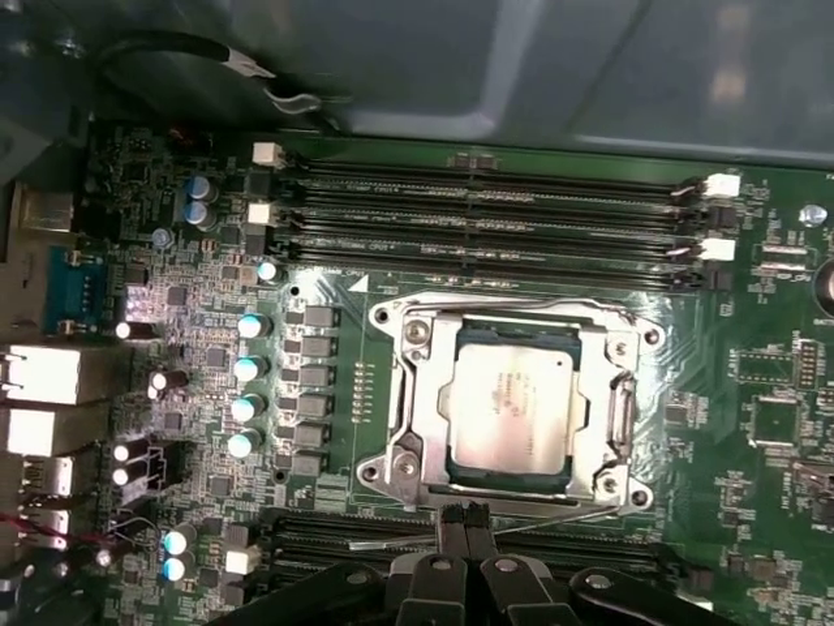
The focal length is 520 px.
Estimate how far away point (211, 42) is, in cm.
13.3
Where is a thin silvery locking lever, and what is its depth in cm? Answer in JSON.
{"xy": [574, 518], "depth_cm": 17.8}
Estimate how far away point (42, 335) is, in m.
0.17
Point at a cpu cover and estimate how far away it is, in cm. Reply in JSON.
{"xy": [415, 393], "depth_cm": 17.7}
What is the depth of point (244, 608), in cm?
8.5
